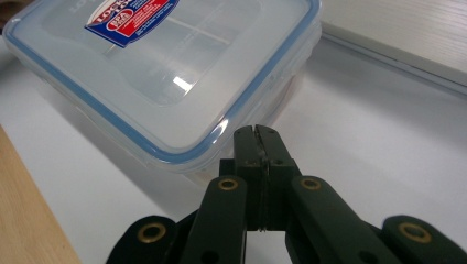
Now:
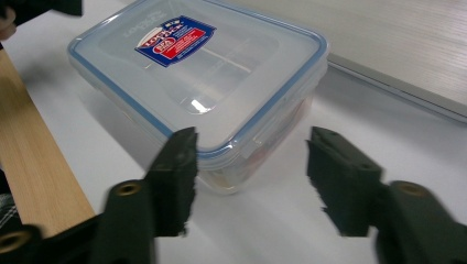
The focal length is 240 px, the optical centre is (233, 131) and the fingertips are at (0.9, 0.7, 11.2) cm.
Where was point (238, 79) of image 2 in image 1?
[214, 55]
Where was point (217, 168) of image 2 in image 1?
[199, 169]
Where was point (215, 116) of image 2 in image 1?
[188, 105]
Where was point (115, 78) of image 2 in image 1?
[62, 67]
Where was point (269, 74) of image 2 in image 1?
[252, 46]
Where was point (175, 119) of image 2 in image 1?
[139, 113]
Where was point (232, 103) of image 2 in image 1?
[208, 87]
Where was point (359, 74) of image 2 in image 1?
[362, 48]
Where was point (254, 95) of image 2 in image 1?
[235, 73]
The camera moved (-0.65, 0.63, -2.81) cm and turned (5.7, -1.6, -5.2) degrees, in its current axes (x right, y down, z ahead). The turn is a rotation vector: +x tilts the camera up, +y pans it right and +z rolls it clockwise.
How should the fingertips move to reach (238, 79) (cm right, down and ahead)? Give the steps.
Same point in image 1: (214, 55)
Lens distortion: small
With the camera's turn undone = (214, 55) rotated by (-5.7, 1.6, 5.2) degrees = (227, 80)
Parallax in x = 227 - 238 = -11 px
Pixels from centre = 227 - 233 = -6 px
Depth = (focal length * move right - pixels from centre * move ahead) / parallax = (240 * (-0.65) - (-6) * (-2.81)) / (-11) = (-156 - 16.86) / (-11) = -172.86 / (-11) = 15.7 cm
Right of the camera = (x - centre x) * depth / focal length = (238 - 233) * 15.7 / 240 = 0.3 cm
Down from the camera = (y - centre y) * depth / focal length = (79 - 131) * 15.7 / 240 = -3.4 cm
Offset = (right, down, depth) - fingertips = (0.3, -3.4, 15.7) - (0.9, 0.7, 11.2) = (-0.6, -4.1, 4.5) cm
Would the fingertips close on that exact spot? no
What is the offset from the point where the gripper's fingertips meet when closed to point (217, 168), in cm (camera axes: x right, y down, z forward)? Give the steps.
Same point in image 1: (199, 169)
Lens distortion: small
With the camera's turn undone = (199, 169) rotated by (-5.7, 1.6, 5.2) degrees = (201, 191)
Parallax in y = 191 - 168 = 23 px
Pixels from centre = 191 - 131 = 60 px
Depth = (focal length * move down - pixels from centre * move ahead) / parallax = (240 * 0.63 - 60 * (-2.81)) / 23 = (151.2 - (-168.6)) / 23 = 319.8 / 23 = 13.9 cm
Right of the camera = (x - centre x) * depth / focal length = (217 - 233) * 13.9 / 240 = -0.9 cm
Down from the camera = (y - centre y) * depth / focal length = (168 - 131) * 13.9 / 240 = 2.1 cm
Offset = (right, down, depth) - fingertips = (-0.9, 2.1, 13.9) - (0.9, 0.7, 11.2) = (-1.8, 1.4, 2.7) cm
Would the fingertips close on that exact spot? no
